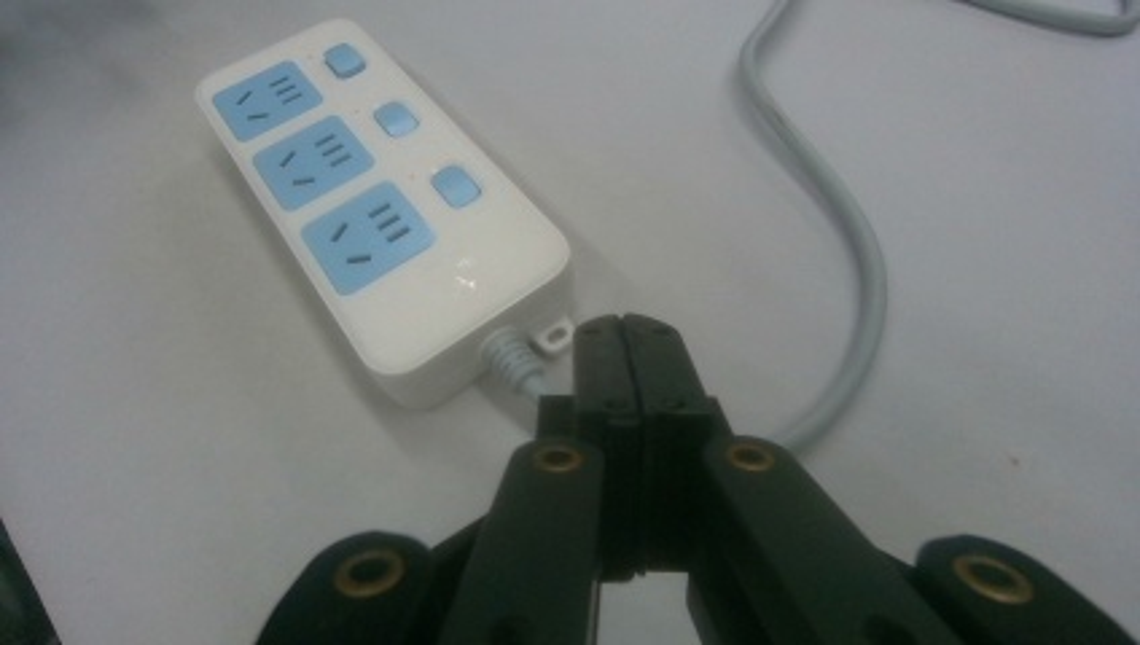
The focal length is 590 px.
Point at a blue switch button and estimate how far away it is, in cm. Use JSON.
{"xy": [453, 181], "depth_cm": 19.5}
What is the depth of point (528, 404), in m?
0.19
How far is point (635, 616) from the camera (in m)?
0.15
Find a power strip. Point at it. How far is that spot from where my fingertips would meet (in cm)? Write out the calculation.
Where the fingertips would meet: at (615, 356), depth ≈ 11.2 cm
Power strip: at (434, 253), depth ≈ 18.0 cm
Ahead = object depth - fingertip depth = 18.0 - 11.2 = 6.8 cm
Right of the fingertips ≈ -5.0 cm
Down from the fingertips ≈ -2.8 cm
Straight-line distance = √(ahead² + right² + down²) = √(6.8² + (-5.0)² + (-2.8)²) = 8.9 cm
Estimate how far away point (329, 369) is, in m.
0.20
